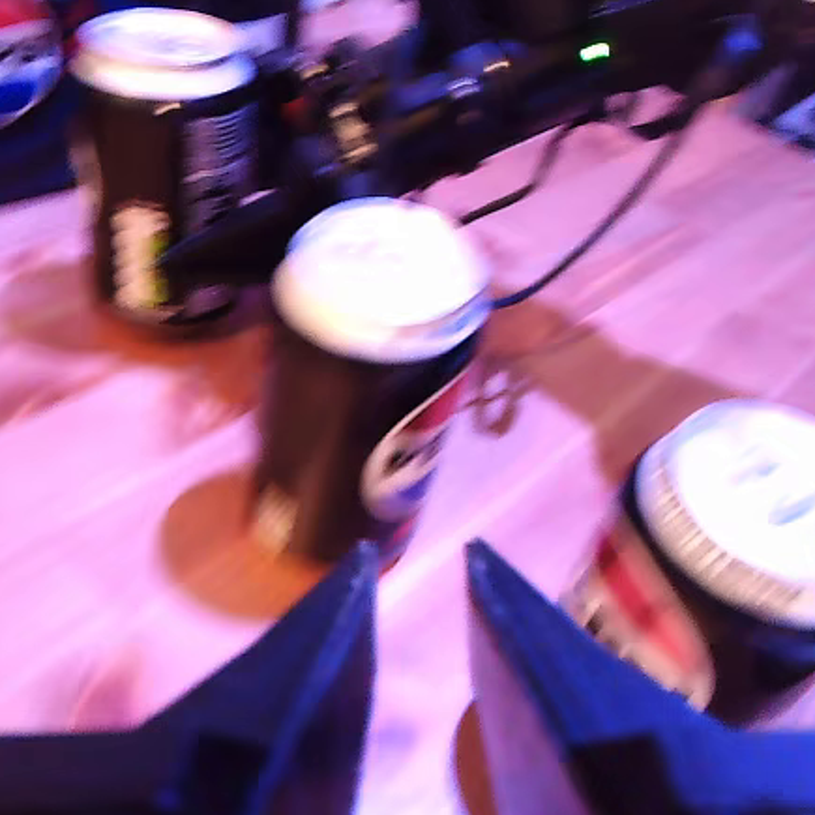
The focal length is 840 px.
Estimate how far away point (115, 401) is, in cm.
33.6
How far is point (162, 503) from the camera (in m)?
0.305
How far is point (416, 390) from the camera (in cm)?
23.8
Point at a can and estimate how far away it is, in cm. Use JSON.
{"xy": [163, 152], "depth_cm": 30.5}
